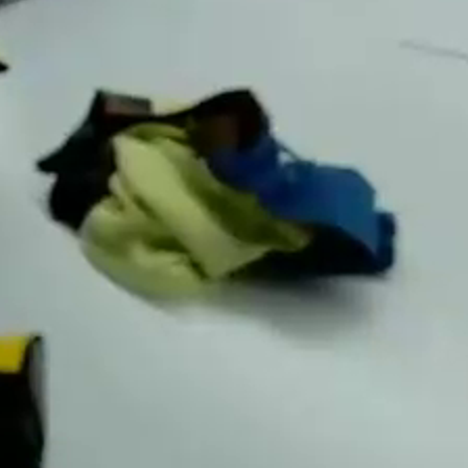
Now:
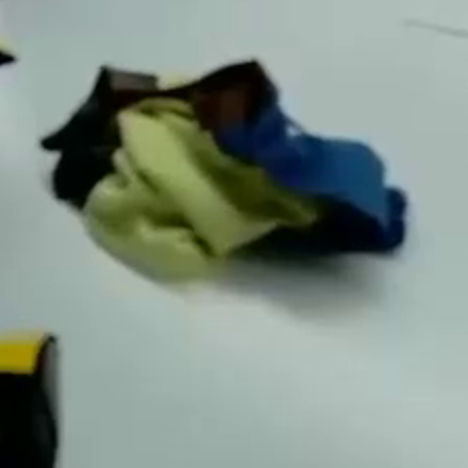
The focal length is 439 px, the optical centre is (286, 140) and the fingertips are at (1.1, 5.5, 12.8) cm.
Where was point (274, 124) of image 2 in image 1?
[267, 151]
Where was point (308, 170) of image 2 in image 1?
[299, 196]
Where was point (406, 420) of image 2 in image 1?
[399, 438]
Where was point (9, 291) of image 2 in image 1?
[2, 307]
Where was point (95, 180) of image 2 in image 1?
[91, 203]
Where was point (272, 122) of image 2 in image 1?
[265, 149]
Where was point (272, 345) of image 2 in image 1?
[266, 366]
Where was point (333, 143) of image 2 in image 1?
[324, 169]
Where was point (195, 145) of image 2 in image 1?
[189, 170]
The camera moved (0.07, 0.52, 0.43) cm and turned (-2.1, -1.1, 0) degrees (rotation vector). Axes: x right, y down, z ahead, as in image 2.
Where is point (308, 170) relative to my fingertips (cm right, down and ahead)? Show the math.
Match in image 1: (299, 196)
Lens distortion: small
Corrected for the turn = (299, 196) rotated by (2.1, 1.1, 0) degrees = (307, 180)
Shift in y = 180 - 170 = 10 px
Pixels from centre = 180 - 140 = 40 px
Depth = (focal length * move down - pixels from centre * move ahead) / shift = (439 * 0.52 - 40 * 0.43) / 10 = (228.28 - 17.2) / 10 = 211.08 / 10 = 21.1 cm
Right of the camera = (x - centre x) * depth / focal length = (308 - 286) * 21.1 / 439 = 1.1 cm
Down from the camera = (y - centre y) * depth / focal length = (170 - 140) * 21.1 / 439 = 1.4 cm
Offset = (right, down, depth) - fingertips = (1.1, 1.4, 21.1) - (1.1, 5.5, 12.8) = (0.0, -4.1, 8.3) cm
Between the fingers? no
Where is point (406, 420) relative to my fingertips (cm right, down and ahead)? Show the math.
Match in image 1: (399, 438)
Lens distortion: too large to triangulate
Depth: about 16.0 cm
Right of the camera: about 5.3 cm
Down from the camera: about 12.4 cm
Offset = (right, down, depth) - fingertips = (5.3, 12.4, 16.0) - (1.1, 5.5, 12.8) = (4.2, 6.9, 3.2) cm
Between the fingers? no
